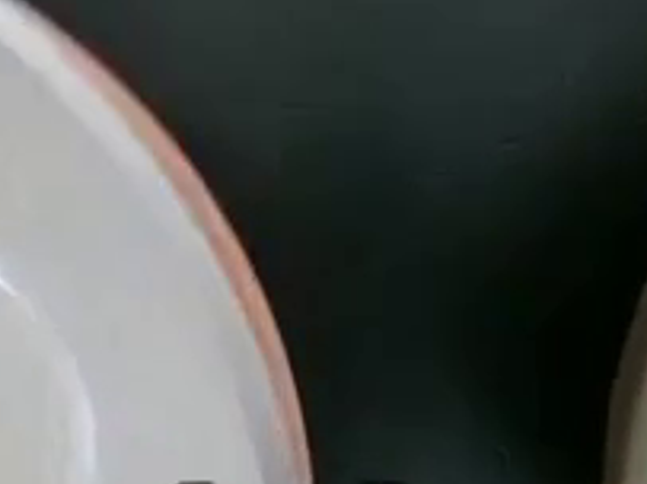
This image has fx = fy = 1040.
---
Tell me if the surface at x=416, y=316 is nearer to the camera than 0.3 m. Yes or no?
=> yes
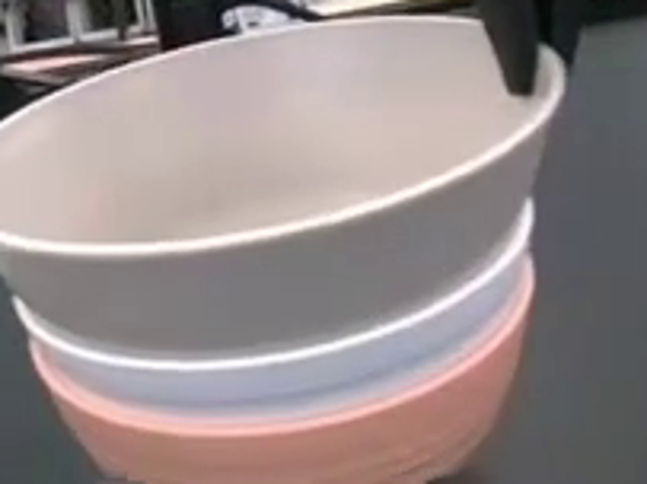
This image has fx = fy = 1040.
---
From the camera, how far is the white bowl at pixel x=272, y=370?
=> 0.24 m
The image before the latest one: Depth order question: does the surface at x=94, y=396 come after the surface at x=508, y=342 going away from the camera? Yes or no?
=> no
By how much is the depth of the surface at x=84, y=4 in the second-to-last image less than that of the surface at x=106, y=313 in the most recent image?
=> 0.04 m
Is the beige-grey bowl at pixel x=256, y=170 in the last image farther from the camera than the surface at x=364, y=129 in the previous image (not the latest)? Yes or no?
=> yes
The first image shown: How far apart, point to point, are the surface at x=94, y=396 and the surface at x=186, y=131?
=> 0.05 m
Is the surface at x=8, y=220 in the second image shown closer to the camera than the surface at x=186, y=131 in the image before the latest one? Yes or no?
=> no
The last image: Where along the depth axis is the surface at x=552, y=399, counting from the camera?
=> 0.34 m
